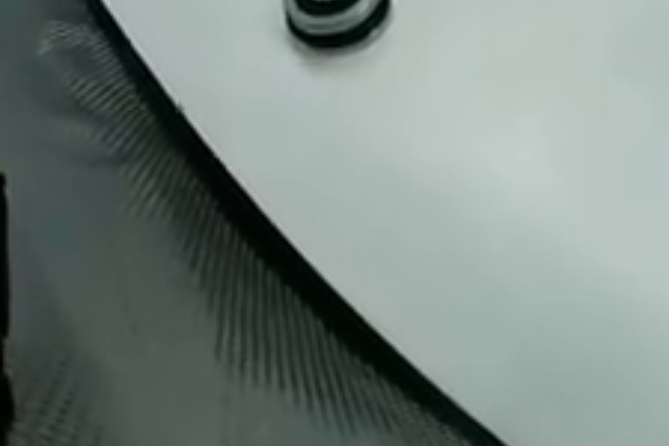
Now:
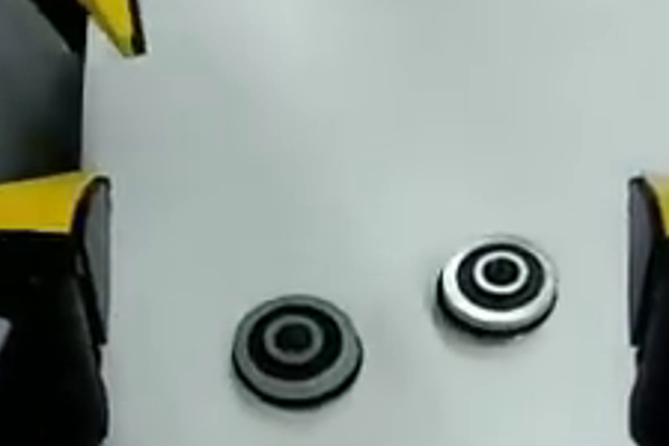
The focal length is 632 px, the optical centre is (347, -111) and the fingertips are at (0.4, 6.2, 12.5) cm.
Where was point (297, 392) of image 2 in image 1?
[343, 24]
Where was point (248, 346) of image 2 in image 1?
[295, 0]
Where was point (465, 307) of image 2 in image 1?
out of view
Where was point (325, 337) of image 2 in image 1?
out of view
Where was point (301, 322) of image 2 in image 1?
out of view
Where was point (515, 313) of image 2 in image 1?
out of view
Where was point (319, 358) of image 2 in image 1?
out of view
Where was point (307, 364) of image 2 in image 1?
out of view
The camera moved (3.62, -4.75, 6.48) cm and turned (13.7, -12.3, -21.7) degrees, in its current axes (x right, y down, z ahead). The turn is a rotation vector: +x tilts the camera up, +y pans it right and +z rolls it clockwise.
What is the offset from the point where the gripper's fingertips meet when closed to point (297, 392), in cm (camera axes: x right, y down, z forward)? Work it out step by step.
Same point in image 1: (343, 24)
Lens distortion: too large to triangulate
Depth ≈ 15.0 cm
Right of the camera ≈ -1.6 cm
Down from the camera ≈ 15.6 cm
Offset = (right, down, depth) - fingertips = (-1.6, 15.6, 15.0) - (0.4, 6.2, 12.5) = (-2.0, 9.4, 2.5) cm
If I closed now, would that point be between the fingertips? no
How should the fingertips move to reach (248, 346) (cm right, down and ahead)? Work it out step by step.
Same point in image 1: (295, 0)
Lens distortion: too large to triangulate
Depth ≈ 16.6 cm
Right of the camera ≈ -3.3 cm
Down from the camera ≈ 15.0 cm
Offset = (right, down, depth) - fingertips = (-3.3, 15.0, 16.6) - (0.4, 6.2, 12.5) = (-3.7, 8.8, 4.1) cm
If I closed now, would that point be between the fingertips? no
